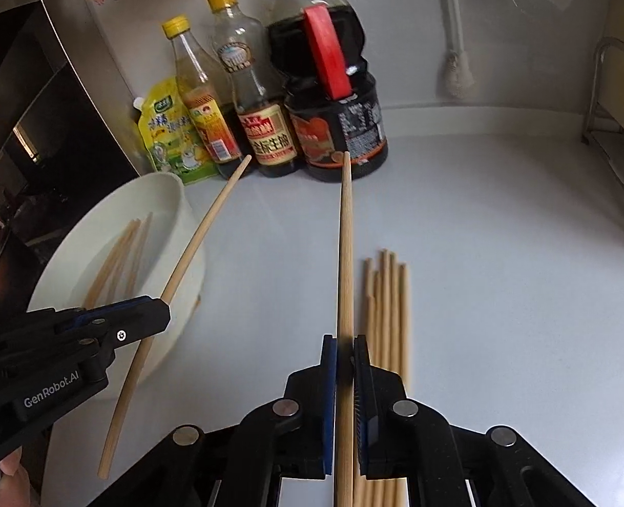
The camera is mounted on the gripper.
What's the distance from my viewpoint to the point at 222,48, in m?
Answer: 0.275 meters
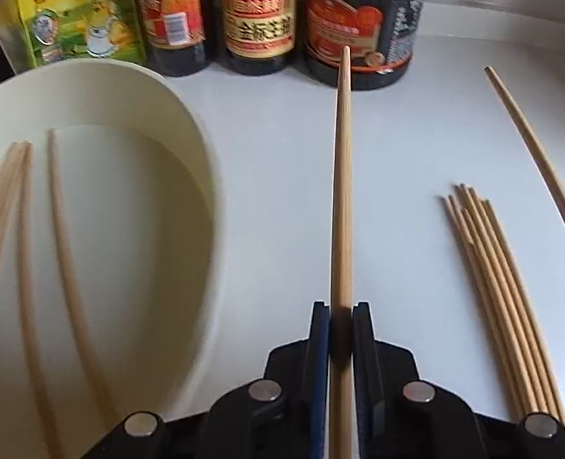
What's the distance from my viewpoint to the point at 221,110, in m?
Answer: 0.319 meters
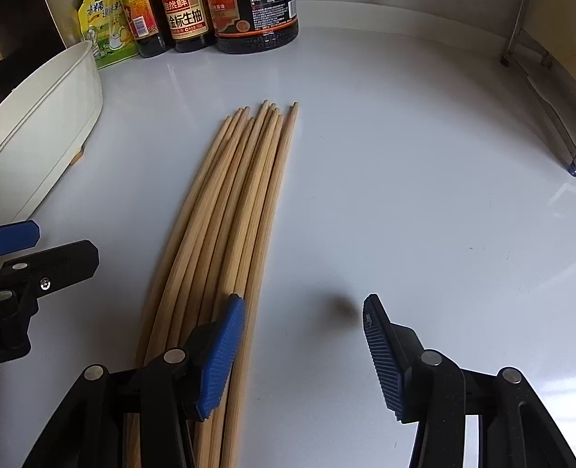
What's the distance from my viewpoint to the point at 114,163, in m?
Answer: 0.200 meters
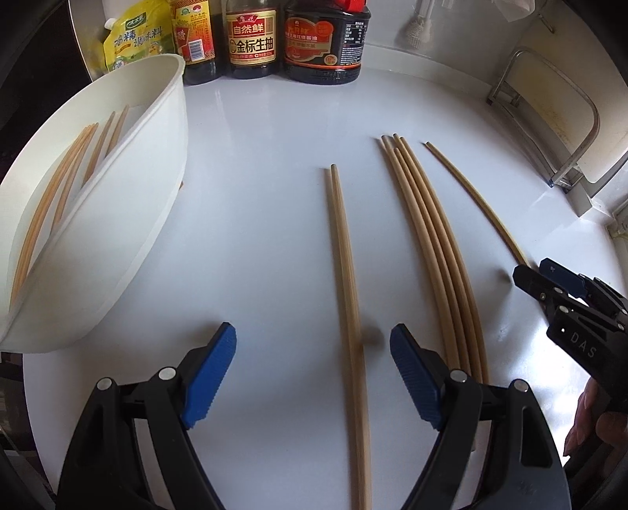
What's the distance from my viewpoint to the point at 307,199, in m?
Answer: 0.157 meters
